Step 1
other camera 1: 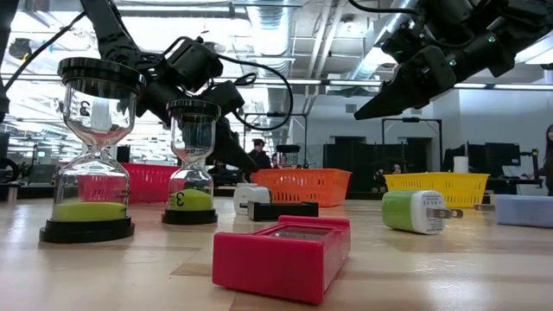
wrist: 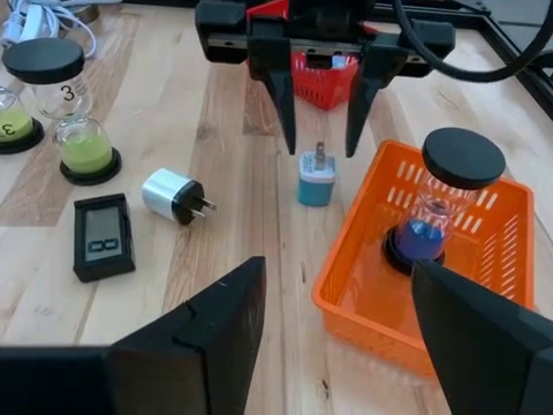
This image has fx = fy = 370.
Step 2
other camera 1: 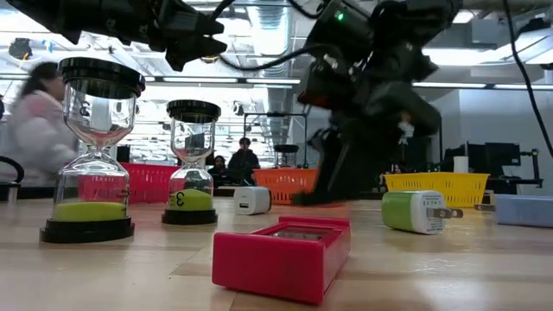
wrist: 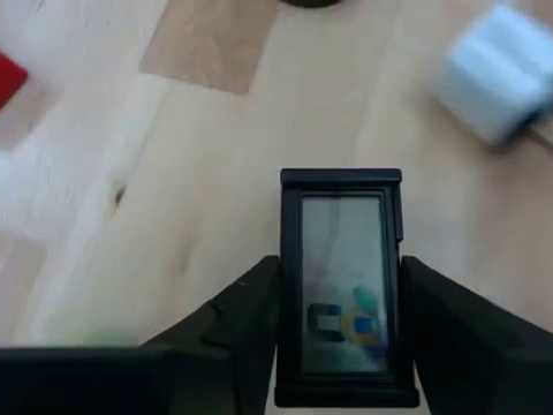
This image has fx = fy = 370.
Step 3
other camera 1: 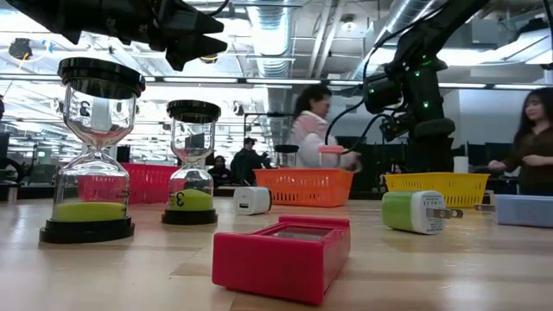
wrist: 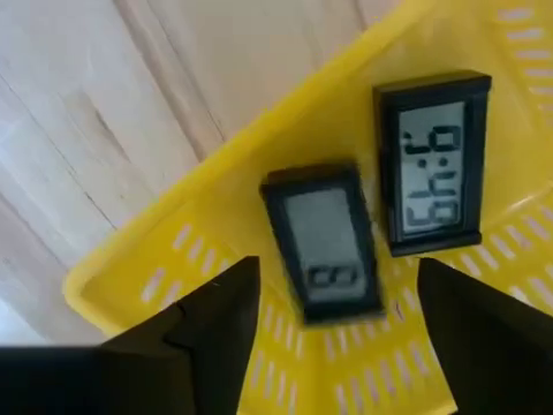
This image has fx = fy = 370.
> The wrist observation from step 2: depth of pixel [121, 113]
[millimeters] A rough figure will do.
149
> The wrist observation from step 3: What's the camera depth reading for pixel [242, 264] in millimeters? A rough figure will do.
101
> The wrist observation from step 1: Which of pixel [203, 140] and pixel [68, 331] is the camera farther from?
pixel [203, 140]
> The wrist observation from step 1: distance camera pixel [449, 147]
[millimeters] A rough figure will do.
208
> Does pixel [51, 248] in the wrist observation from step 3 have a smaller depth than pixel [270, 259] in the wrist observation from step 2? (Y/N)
N
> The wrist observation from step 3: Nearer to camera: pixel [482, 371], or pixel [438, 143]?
pixel [482, 371]
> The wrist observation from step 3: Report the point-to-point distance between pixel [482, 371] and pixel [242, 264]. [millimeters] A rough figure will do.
61
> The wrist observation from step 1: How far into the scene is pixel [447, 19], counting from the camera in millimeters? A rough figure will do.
565
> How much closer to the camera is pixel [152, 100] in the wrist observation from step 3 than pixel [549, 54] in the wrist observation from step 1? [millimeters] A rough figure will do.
314
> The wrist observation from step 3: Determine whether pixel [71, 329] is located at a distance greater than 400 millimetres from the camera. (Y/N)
N
